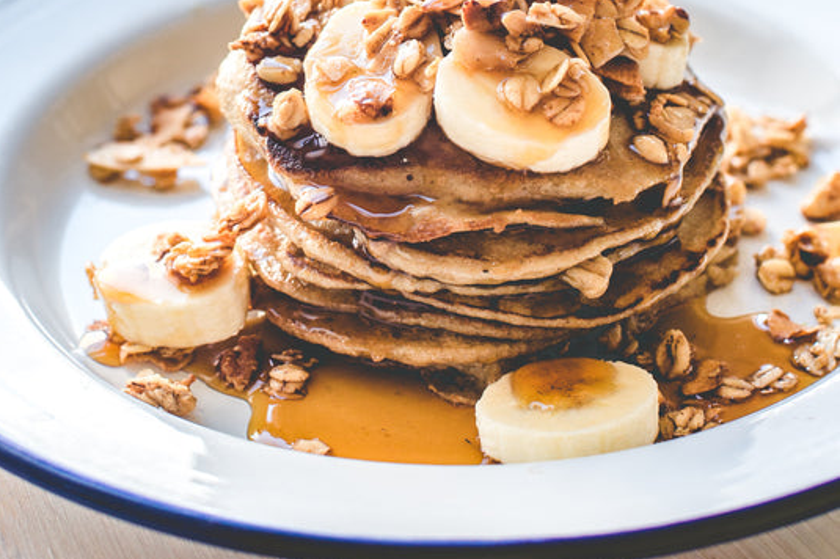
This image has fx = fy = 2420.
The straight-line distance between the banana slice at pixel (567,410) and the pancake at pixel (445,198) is 4 centimetres.
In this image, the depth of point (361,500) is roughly 36 centimetres.
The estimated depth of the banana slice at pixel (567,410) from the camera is 39 centimetres.
